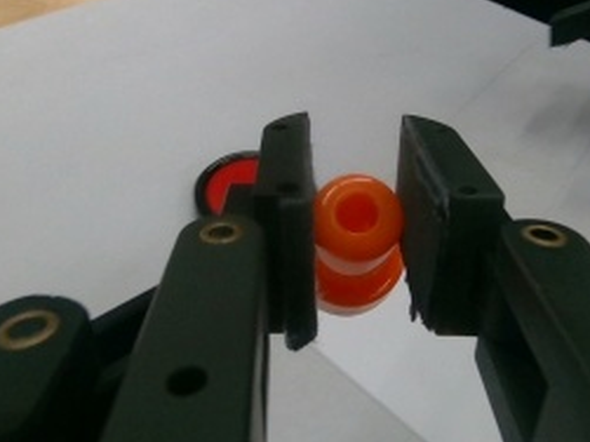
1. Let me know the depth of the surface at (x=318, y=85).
381 millimeters from the camera.
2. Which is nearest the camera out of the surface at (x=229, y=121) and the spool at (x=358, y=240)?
The spool at (x=358, y=240) is the nearer one.
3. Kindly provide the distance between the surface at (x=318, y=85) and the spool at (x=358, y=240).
Best guess: 297 millimeters.
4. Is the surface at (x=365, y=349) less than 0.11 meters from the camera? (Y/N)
N
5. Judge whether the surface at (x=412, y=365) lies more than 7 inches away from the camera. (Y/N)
Y
